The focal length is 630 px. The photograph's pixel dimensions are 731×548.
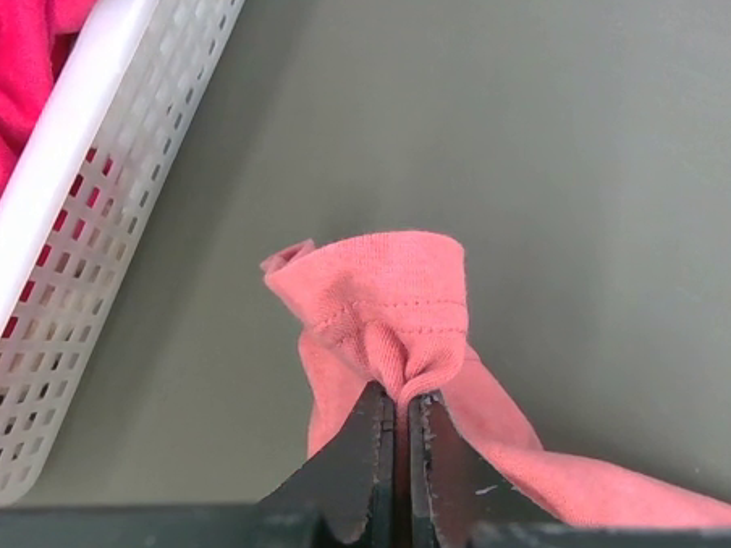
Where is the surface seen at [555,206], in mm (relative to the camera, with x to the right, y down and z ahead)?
(71, -25, 234)

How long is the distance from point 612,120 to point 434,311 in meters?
0.146

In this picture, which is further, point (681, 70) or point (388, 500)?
point (681, 70)

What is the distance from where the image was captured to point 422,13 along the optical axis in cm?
25.8

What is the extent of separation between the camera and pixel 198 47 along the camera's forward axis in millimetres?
232

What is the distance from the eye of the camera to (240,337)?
9.49 inches

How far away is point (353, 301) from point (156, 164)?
13.0cm

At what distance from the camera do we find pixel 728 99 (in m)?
0.232

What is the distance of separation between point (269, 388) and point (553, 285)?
112 mm

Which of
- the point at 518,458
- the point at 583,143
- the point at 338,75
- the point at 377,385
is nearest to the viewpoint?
the point at 377,385

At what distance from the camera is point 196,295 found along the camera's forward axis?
9.72 inches

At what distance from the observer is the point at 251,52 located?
0.265 metres

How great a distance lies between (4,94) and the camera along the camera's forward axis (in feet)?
0.499

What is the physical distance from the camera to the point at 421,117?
249 mm

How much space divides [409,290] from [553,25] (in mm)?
165

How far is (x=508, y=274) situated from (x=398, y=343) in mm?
108

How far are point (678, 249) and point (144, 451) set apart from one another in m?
0.211

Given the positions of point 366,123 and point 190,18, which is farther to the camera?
point 366,123

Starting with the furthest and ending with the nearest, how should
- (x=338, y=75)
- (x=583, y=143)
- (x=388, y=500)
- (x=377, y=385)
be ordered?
(x=338, y=75), (x=583, y=143), (x=377, y=385), (x=388, y=500)

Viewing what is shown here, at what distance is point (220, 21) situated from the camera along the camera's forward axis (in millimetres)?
249

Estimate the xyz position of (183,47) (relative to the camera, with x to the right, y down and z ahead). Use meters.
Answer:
(-0.060, -0.075, 0.217)

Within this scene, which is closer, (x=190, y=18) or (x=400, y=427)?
(x=400, y=427)

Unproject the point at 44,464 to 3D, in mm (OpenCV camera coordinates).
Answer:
(-122, 73, 242)
